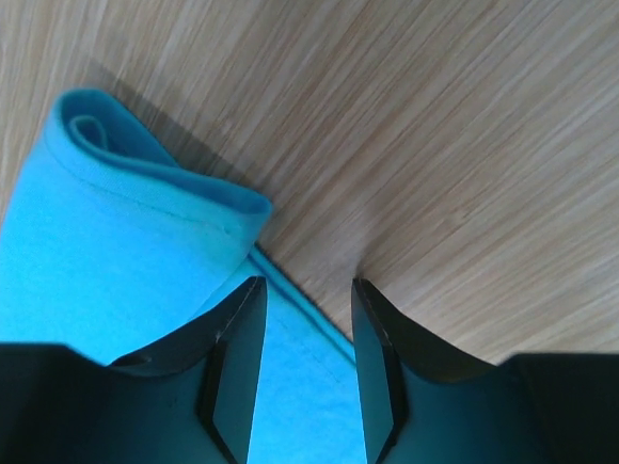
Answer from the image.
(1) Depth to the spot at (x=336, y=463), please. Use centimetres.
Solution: Somewhere near 21.3 centimetres.
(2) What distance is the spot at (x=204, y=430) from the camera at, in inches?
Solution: About 2.8 inches.
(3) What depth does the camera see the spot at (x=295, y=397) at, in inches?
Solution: The camera is 7.6 inches from the spot at (x=295, y=397).
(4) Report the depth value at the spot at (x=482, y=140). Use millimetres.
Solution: 113 millimetres from the camera.
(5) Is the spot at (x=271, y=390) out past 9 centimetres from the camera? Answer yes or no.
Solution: yes
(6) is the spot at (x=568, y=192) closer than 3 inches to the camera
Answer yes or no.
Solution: no
